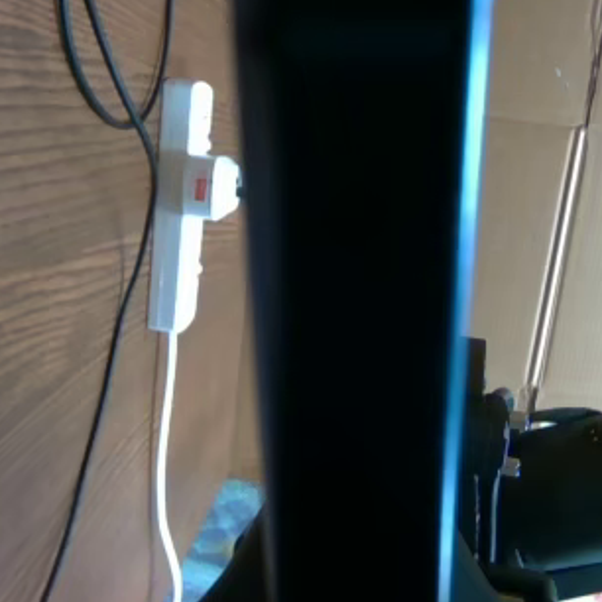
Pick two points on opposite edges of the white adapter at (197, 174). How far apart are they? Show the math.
Real span ≈ 20.3 cm
Edge pixels: (188, 324), (204, 83)
Apparent span = √((204 − 188)² + (324 − 83)²) = 242 px
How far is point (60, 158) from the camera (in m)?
0.353
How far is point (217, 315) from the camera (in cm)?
75.0
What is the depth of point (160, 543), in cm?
63.6
